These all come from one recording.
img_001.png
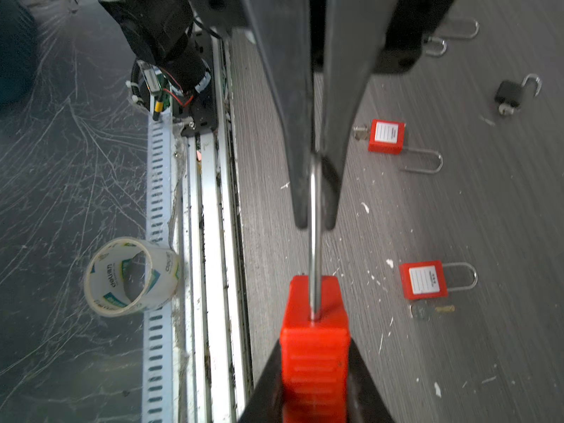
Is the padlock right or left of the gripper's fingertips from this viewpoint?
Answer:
right
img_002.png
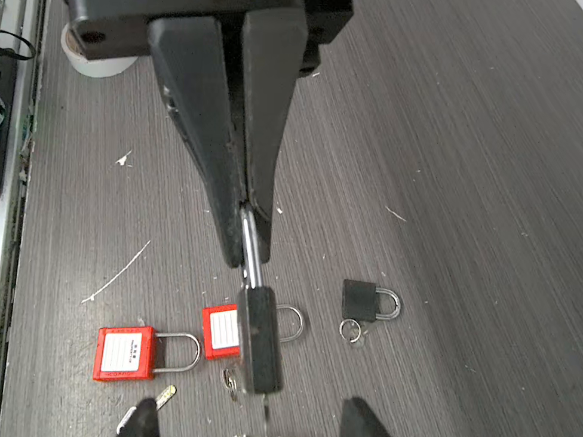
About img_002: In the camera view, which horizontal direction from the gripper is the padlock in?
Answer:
left
